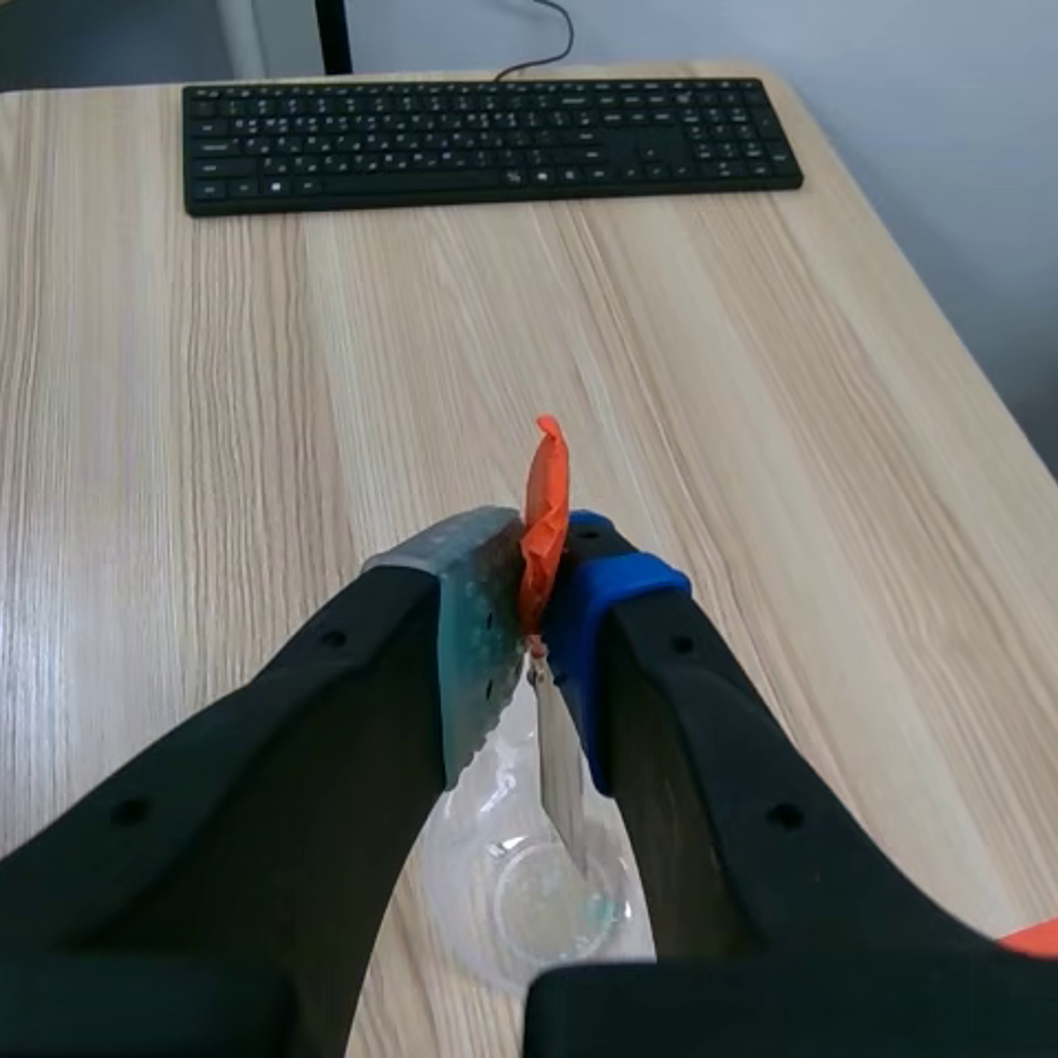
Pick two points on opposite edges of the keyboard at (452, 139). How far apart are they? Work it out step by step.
True size ≈ 41.4 cm
Edges: (183, 152), (778, 125)
Size in pixels = sqrt((778 - 183)^2 + (152 - 125)^2) = 596 px
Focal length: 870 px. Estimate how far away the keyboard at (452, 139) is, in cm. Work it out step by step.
Distance = focal length * true size / size in pixels = 870 * 41.4 / 596 = 60.4 cm
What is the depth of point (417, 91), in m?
0.607
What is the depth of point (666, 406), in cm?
50.4
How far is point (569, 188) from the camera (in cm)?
58.4
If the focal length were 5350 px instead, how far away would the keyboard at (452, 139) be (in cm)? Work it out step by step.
Distance = focal length * true size / size in pixels = 5350 * 41.4 / 596 = 371.6 cm
